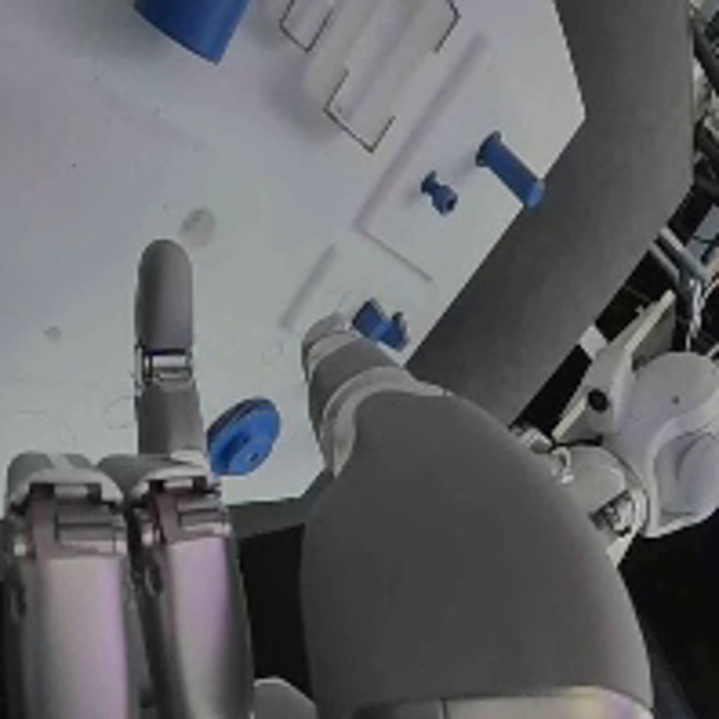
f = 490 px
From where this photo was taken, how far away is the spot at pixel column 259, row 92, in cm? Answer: In camera coordinates, the spot at pixel column 259, row 92 has a depth of 19.2 centimeters.
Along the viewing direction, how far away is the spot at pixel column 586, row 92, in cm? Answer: Seen from the camera, the spot at pixel column 586, row 92 lies at a depth of 34.9 centimeters.
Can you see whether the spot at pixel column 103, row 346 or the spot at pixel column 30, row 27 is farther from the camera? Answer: Between the spot at pixel column 30, row 27 and the spot at pixel column 103, row 346, the one that lies farther from the camera is the spot at pixel column 103, row 346.
